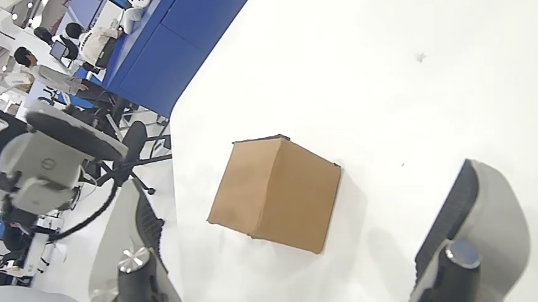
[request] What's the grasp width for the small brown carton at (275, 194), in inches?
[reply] Probably around 4.1 in.
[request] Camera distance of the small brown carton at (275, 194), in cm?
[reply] Depth: 23.7 cm.
